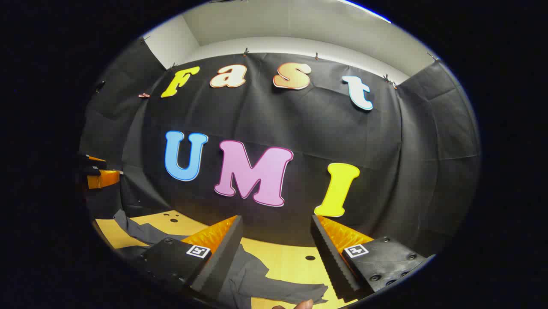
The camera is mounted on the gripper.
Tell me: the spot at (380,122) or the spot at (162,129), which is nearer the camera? The spot at (380,122)
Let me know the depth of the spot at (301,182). 59.8cm
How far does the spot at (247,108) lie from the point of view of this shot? 63.4cm
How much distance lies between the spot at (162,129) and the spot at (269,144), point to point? 74.4cm
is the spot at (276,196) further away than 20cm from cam Yes
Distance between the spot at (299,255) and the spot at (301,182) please 45.9cm
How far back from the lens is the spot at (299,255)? 54.3cm
